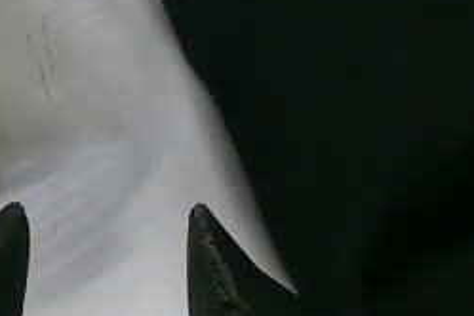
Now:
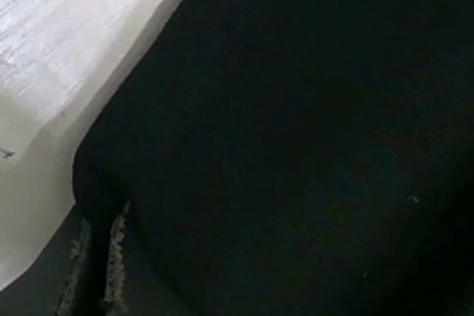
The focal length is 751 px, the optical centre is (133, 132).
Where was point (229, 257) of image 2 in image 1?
[320, 82]
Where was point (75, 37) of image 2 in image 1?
out of view
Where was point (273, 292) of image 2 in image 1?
[350, 135]
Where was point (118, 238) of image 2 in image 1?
on the gripper
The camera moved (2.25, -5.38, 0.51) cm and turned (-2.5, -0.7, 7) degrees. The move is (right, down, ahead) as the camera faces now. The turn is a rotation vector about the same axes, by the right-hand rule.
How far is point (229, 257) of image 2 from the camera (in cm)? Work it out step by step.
Same point in image 1: (320, 82)
Lens distortion: small
Corrected for the turn = (320, 82) rotated by (2.5, 0.7, -7) degrees = (321, 26)
Disparity in y = 26 - 257 = -231 px
Pixels from centre = 26 - 132 = -106 px
Depth = (focal length * move down - pixels from centre * move ahead) / disparity = (751 * (-5.38) - (-106) * 0.51) / (-231) = (-4040.38 - (-54.06)) / (-231) = -3986.32 / (-231) = 17.3 cm
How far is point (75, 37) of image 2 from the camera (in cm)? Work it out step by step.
Same point in image 1: out of view, so can't triangulate
Estimated depth ≈ 12.9 cm
